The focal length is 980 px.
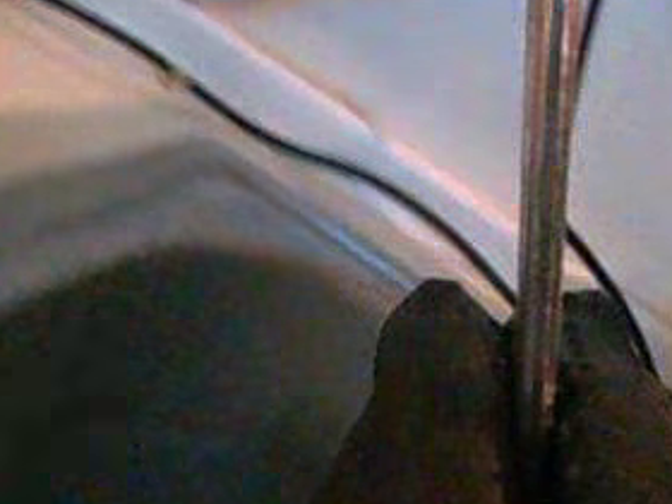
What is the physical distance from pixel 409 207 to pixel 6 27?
0.20 metres

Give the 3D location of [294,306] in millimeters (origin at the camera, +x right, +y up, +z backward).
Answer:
(-16, -22, -392)

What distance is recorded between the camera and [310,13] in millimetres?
483

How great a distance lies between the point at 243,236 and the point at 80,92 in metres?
0.10

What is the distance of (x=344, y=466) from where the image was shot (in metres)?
0.07

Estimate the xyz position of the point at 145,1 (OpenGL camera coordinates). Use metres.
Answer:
(-0.094, 0.125, -0.491)

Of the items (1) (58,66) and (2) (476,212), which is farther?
(2) (476,212)

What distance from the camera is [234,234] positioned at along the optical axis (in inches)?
14.71

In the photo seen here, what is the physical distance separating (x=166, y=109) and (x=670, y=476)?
401 millimetres

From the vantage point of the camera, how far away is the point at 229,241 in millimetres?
368

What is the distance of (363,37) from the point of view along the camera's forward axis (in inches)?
18.92

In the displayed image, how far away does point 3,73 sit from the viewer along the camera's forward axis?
1.245 ft

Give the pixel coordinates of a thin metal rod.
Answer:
[553,68]

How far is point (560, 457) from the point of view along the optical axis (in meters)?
0.07

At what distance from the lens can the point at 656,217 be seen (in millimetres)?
470

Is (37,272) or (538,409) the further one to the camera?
(37,272)

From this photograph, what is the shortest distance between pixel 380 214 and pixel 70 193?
0.20 m

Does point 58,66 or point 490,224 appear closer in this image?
point 58,66
